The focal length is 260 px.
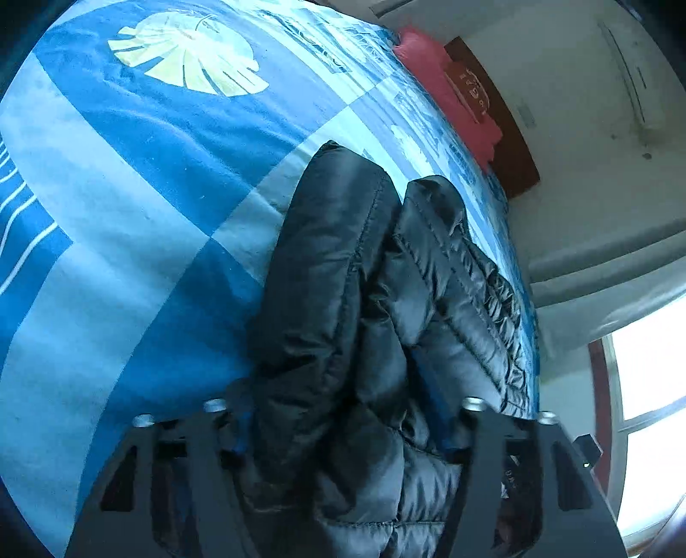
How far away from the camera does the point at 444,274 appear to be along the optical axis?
0.145 metres

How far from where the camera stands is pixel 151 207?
82mm

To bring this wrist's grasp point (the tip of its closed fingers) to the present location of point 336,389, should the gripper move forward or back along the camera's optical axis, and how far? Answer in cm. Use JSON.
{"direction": "back", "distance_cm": 4.6}

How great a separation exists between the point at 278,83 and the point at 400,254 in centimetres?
17.2

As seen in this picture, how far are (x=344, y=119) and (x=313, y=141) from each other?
3.09 inches

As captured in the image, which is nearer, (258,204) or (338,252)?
(338,252)

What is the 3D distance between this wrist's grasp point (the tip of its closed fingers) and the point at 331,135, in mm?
171

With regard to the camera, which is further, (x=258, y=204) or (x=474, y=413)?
(x=258, y=204)

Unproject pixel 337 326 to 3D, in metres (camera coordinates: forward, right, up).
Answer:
(0.090, -0.002, -0.014)

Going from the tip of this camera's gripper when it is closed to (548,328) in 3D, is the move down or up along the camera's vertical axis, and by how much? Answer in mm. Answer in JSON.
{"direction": "down", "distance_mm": 123}

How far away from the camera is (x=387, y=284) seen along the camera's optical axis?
0.108 meters

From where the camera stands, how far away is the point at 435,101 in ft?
2.980

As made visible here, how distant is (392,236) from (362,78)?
0.361 m

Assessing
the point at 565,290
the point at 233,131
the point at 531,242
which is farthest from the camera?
the point at 531,242

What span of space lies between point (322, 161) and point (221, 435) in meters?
0.121

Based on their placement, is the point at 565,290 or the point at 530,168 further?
the point at 530,168

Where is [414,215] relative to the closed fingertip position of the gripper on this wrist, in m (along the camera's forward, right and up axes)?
(0.007, 0.039, 0.074)

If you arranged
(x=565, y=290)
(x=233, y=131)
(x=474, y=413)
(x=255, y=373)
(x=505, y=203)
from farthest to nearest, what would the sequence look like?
(x=505, y=203)
(x=565, y=290)
(x=233, y=131)
(x=255, y=373)
(x=474, y=413)

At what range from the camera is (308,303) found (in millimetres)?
90

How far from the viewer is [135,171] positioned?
0.250ft

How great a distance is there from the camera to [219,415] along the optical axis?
0.220 feet

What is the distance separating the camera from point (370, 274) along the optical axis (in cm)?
10.7

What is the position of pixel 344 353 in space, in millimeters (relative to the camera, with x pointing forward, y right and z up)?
(89, 0, -23)

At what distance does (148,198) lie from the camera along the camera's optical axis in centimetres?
8.1

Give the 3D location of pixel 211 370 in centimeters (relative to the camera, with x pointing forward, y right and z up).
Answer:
(8.7, -5.1, -3.1)

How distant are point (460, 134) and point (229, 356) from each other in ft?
4.323
